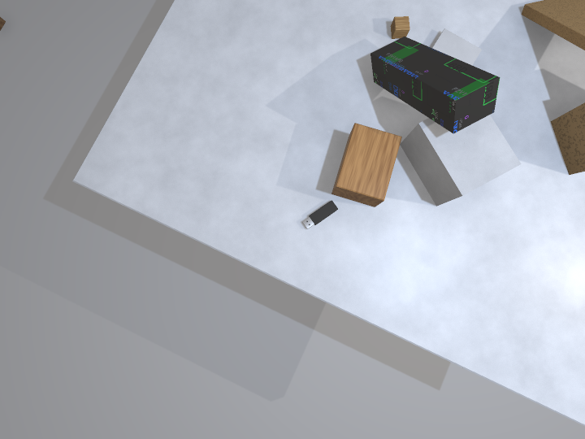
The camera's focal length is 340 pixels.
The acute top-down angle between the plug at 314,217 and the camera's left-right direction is 35°.
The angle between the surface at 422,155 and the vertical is 0°.
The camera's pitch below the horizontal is 83°.
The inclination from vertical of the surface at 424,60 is 53°.
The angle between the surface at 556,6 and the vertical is 57°.
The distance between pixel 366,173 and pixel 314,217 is 91mm.
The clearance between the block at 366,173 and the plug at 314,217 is 9mm.
